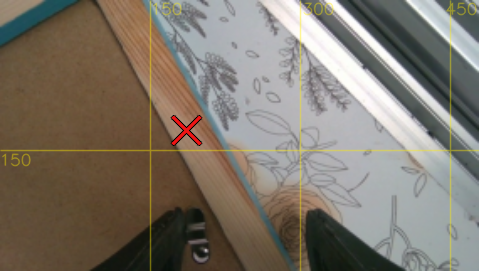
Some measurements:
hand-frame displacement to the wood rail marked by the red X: Left: 2.6 cm / up: 2.8 cm / forward: 2.5 cm
